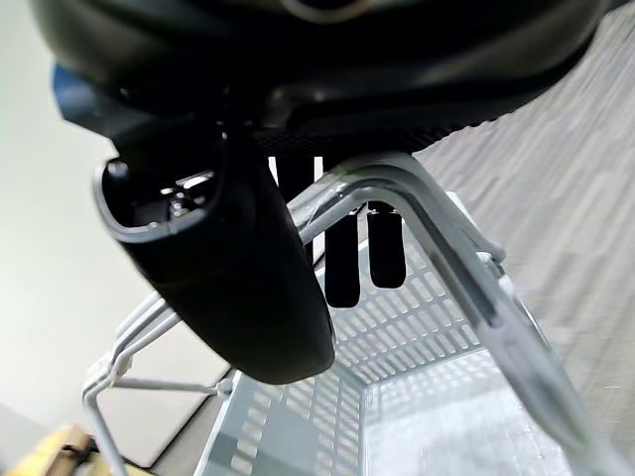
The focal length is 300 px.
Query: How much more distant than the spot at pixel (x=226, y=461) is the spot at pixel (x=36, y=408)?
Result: 108.1 cm
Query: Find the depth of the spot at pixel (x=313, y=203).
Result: 8.6 cm
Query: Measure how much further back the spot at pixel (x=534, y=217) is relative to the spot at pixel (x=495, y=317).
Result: 91.8 cm
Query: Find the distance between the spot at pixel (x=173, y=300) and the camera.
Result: 6.1 cm
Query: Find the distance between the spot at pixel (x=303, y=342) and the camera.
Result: 7.7 cm
